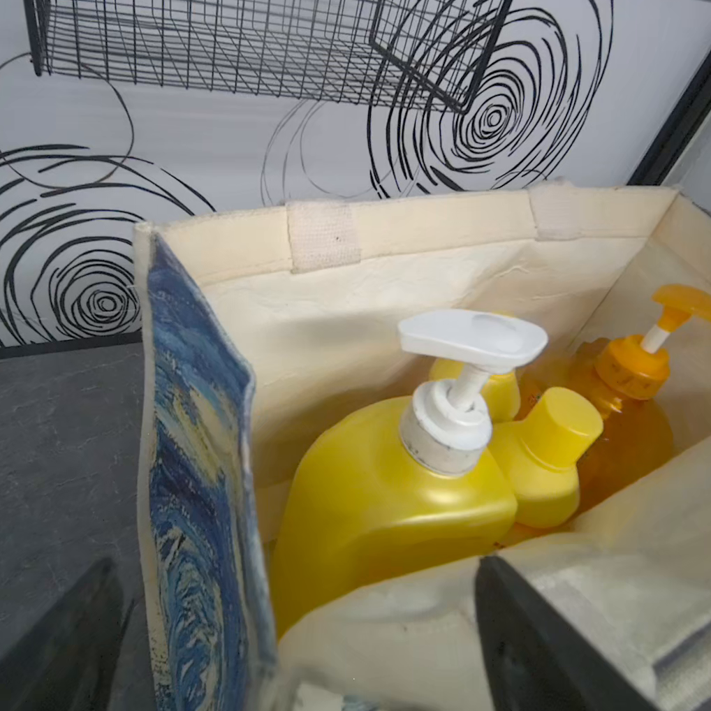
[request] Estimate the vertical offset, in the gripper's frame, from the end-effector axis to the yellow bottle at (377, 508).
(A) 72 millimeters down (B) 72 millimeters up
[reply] A
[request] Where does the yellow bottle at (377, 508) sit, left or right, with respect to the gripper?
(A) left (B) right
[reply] B
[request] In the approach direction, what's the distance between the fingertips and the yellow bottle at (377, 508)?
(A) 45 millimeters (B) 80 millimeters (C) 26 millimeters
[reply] B
